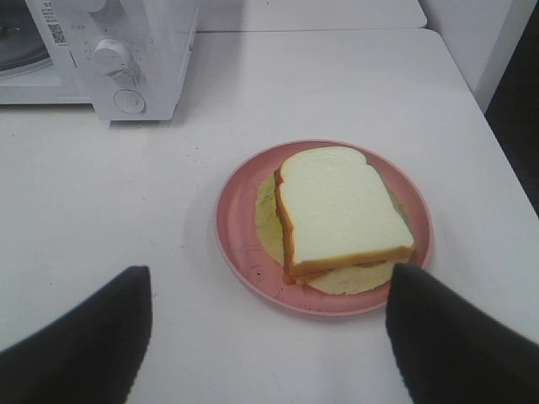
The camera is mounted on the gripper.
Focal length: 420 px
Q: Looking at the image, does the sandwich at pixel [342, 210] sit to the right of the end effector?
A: Yes
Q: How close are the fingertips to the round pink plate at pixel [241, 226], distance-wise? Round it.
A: 0.30 m
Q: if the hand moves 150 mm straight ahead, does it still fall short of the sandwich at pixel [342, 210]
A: Yes
